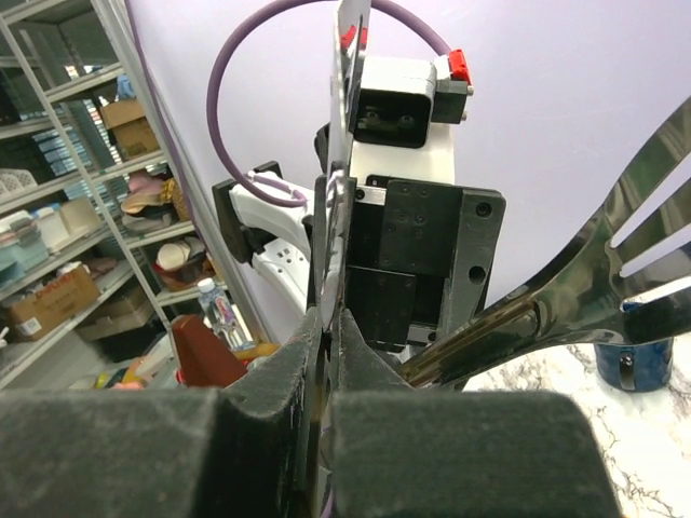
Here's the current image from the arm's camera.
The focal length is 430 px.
What's the distance from my viewpoint to pixel (x=532, y=122)?
67 centimetres
I'd like the distance from the camera to pixel (x=79, y=334).
273 centimetres
Depth-wise, which is further back, pixel (x=253, y=105) or pixel (x=163, y=345)?
pixel (x=163, y=345)
